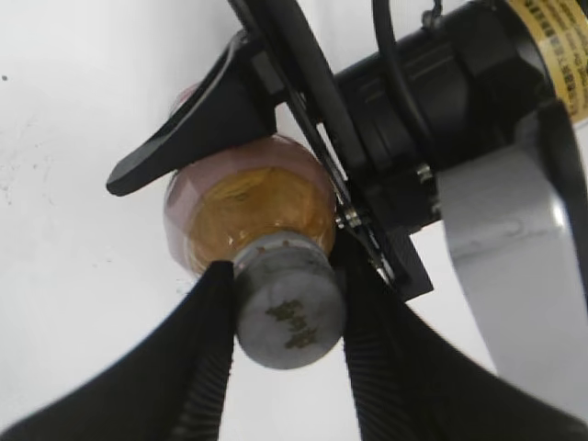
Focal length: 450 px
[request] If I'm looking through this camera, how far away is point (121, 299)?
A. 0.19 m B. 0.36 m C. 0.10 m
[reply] B.
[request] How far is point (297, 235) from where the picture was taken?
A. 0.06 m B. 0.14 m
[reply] B.
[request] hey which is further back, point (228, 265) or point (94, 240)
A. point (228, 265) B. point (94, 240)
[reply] B.
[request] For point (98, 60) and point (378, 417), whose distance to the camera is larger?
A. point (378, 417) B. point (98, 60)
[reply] B.
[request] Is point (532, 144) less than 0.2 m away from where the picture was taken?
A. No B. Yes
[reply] B.
